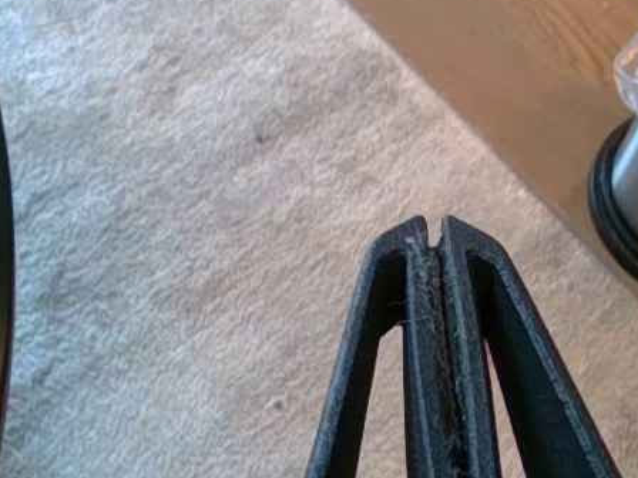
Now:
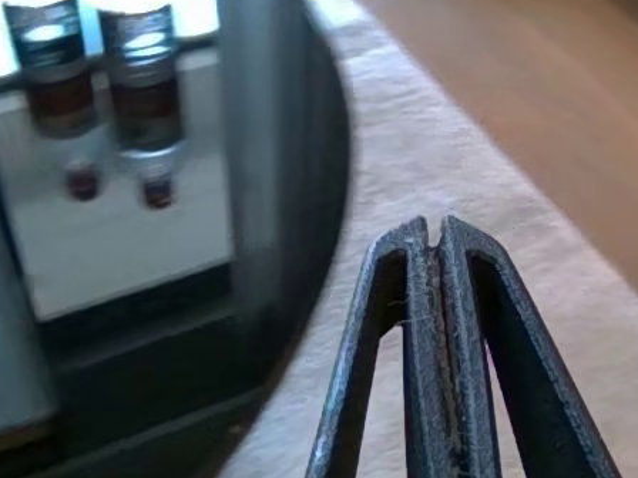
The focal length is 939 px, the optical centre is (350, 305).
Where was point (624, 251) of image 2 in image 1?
[492, 108]
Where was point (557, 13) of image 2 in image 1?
out of view
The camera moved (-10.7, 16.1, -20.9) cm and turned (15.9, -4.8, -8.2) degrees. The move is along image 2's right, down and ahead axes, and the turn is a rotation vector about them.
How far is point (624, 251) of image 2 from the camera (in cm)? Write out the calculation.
Same point in image 1: (492, 108)
Lens distortion: small
Corrected for the turn = (492, 108) rotated by (-15.9, 4.8, 8.2) degrees = (579, 398)
Shift in y = 398 − 251 = 147 px
Pixels from centre = 398 − 305 = 93 px
Depth = (focal length × move down − pixels from centre × move ahead) / shift = (939 × 16.1 − 93 × (-20.9)) / 147 = (15117.9 − (-1943.7)) / 147 = 17061.6 / 147 = 116.1 cm
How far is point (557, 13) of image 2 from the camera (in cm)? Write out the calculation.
Same point in image 1: out of view, so can't triangulate
Depth by eye ≈ 154.5 cm
